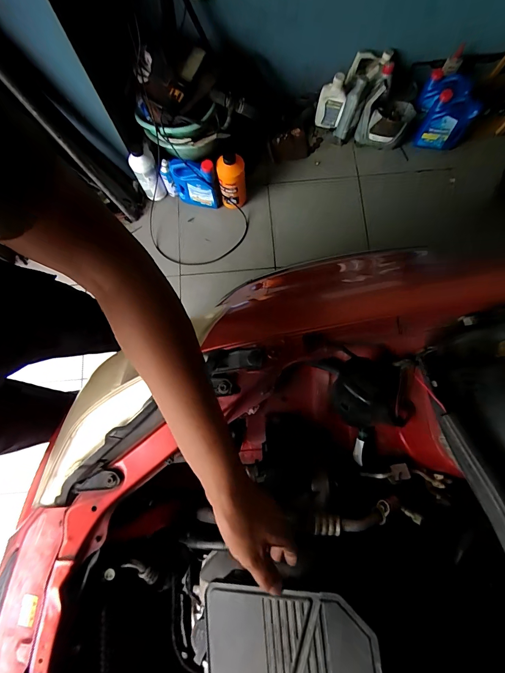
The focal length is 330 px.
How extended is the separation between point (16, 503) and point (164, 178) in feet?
4.411

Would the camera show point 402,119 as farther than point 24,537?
Yes

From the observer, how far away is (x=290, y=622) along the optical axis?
0.403 metres

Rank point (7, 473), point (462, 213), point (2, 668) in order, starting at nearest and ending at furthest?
point (2, 668)
point (7, 473)
point (462, 213)

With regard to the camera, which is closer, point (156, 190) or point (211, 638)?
point (211, 638)

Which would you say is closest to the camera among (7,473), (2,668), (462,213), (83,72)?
(2,668)

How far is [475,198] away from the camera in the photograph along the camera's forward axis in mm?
1339

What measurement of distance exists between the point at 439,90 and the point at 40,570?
64.68 inches

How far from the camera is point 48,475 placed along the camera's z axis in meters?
0.542

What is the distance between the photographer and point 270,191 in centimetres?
137.2

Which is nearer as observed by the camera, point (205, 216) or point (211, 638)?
point (211, 638)

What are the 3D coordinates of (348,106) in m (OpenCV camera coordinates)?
(0.348, -0.843, 1.183)

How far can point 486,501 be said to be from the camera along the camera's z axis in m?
0.348

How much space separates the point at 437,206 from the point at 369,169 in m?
0.348

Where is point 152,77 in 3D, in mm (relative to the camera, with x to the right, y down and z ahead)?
(-312, -811, 999)

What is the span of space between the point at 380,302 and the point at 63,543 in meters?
0.562

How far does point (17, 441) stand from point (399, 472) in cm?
72.3

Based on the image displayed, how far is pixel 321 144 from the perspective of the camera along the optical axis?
4.288 ft

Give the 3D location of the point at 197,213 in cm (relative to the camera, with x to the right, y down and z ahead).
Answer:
(-23.0, -51.3, 134.3)

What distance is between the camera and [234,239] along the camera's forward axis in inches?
53.09

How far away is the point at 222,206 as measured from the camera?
132.3 centimetres

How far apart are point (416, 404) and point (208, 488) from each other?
0.315 meters

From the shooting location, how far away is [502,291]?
1.221 ft
